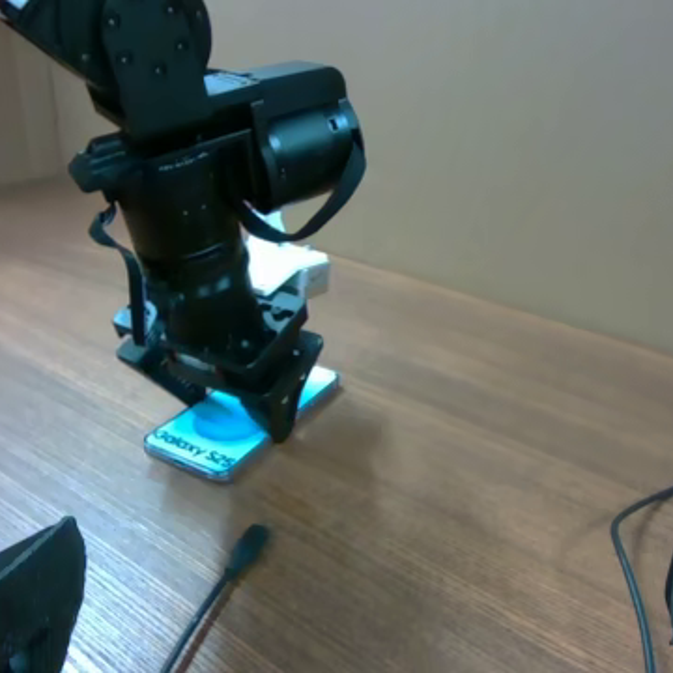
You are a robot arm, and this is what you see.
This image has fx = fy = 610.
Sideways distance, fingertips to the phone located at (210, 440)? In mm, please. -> Approximately 108 mm to the left.
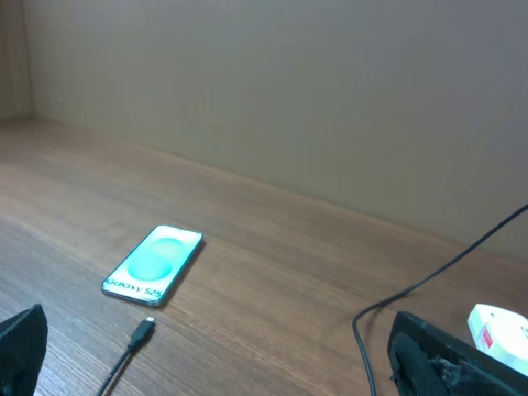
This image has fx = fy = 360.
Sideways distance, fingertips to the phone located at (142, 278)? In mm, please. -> Approximately 84 mm to the left.
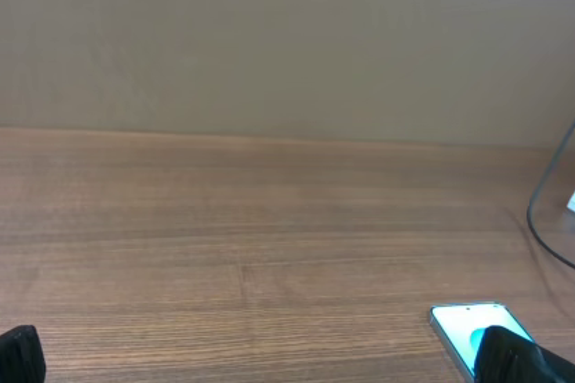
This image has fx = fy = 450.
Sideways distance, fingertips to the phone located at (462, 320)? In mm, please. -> Approximately 153 mm to the right.
